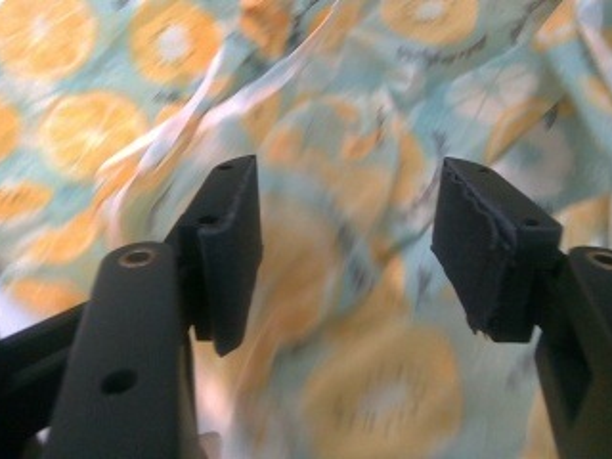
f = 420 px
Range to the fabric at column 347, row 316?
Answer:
Estimated at 16.9 centimeters.
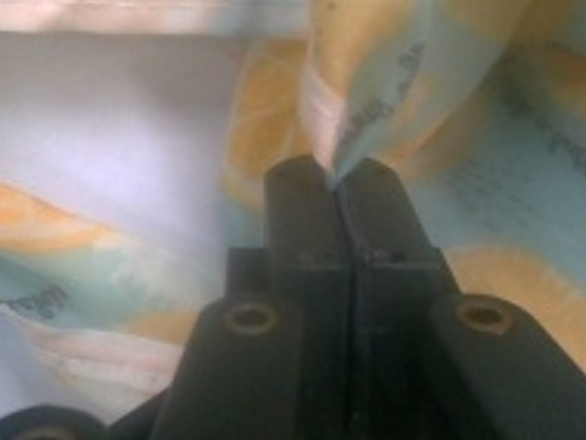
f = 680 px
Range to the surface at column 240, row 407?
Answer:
Estimated at 6.2 centimeters.
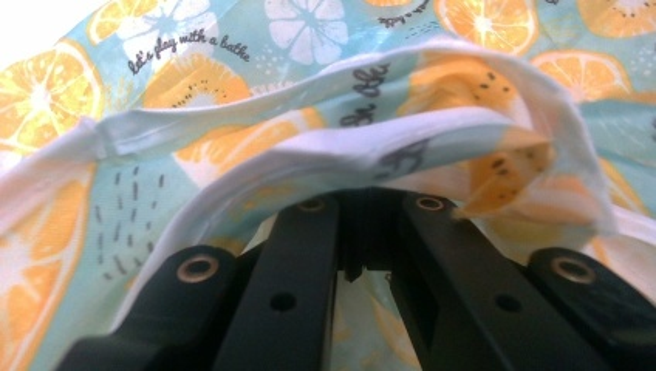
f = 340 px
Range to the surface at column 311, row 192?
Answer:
Estimated at 9.3 centimeters.
